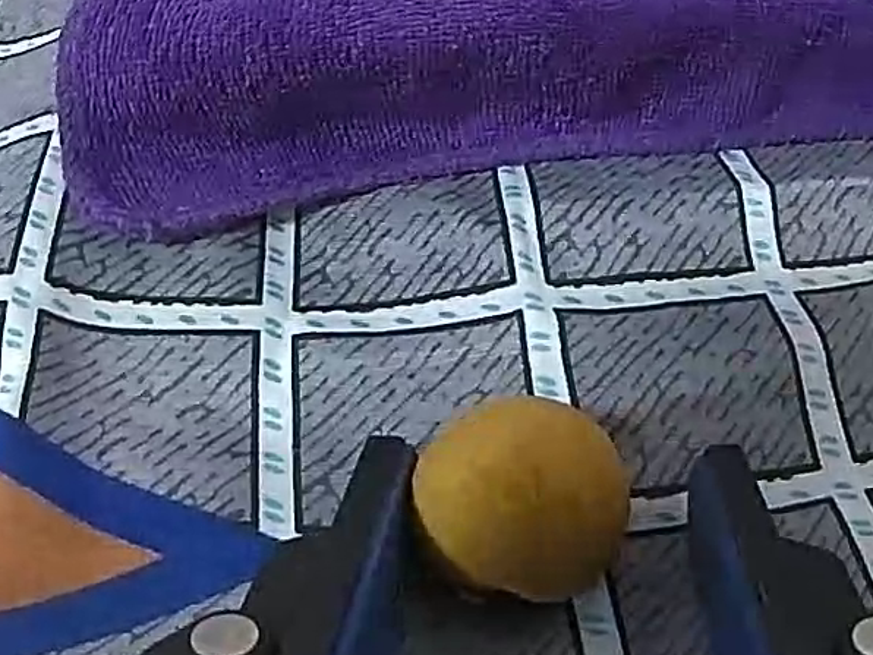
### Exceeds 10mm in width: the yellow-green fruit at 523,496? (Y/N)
Y

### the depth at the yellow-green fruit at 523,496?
About 0.103m from the camera.

